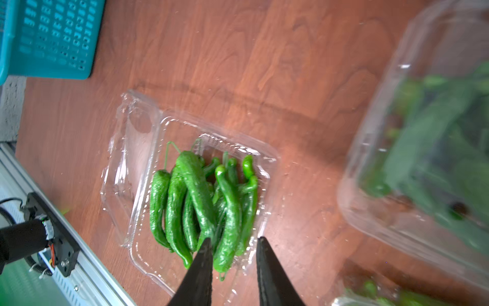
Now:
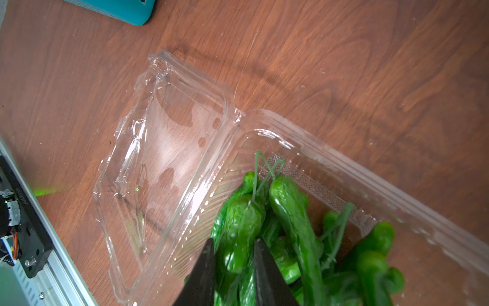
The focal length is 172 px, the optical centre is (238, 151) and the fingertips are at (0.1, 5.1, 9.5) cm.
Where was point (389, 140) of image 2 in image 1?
[257, 108]
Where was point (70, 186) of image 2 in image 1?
[86, 198]
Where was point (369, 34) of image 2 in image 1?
[235, 52]
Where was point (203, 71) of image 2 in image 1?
[155, 95]
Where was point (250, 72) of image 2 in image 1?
[181, 89]
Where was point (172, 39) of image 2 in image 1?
[134, 79]
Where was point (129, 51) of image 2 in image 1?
[111, 94]
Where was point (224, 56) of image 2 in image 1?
[165, 83]
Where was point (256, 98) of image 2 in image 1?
[187, 103]
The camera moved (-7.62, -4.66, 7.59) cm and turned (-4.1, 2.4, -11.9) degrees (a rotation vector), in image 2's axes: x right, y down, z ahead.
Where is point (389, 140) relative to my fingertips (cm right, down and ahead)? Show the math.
Match in image 1: (257, 108)
Lens distortion: small
Without the rotation = (257, 108) rotated by (4.1, -2.4, 11.9) degrees = (260, 99)
Disparity in x = 260 - 389 = -129 px
Pixels from centre = 260 - 238 = 22 px
Depth = (focal length · move right - pixels from centre · move ahead) / disparity = (172 · (-7.62) - 22 · 7.59) / (-129) = (-1310.64 - 166.98) / (-129) = -1477.62 / (-129) = 11.5 cm
Right of the camera = (x - centre x) · depth / focal length = (389 - 238) · 11.5 / 172 = 10.1 cm
Down from the camera = (y - centre y) · depth / focal length = (140 - 151) · 11.5 / 172 = -0.7 cm
From the fingertips = (right, down, depth) - fingertips = (10.1, -0.7, 11.5) - (0.1, 5.1, 9.5) = (10.0, -5.8, 2.0) cm
Between the fingers? no
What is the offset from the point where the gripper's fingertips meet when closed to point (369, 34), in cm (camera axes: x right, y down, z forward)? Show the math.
Match in image 1: (235, 52)
Lens distortion: small
Without the rotation = (235, 52) rotated by (4.1, -2.4, 11.9) degrees = (250, 36)
Disparity in x = 250 - 369 = -119 px
Pixels from centre = 250 - 238 = 12 px
Depth = (focal length · move right - pixels from centre · move ahead) / disparity = (172 · (-7.62) - 12 · 7.59) / (-119) = (-1310.64 - 91.08) / (-119) = -1401.72 / (-119) = 11.8 cm
Right of the camera ≈ 9.1 cm
Down from the camera ≈ -7.5 cm
From the fingertips = (right, down, depth) - fingertips = (9.1, -7.5, 11.8) - (0.1, 5.1, 9.5) = (9.0, -12.6, 2.3) cm
Between the fingers? no
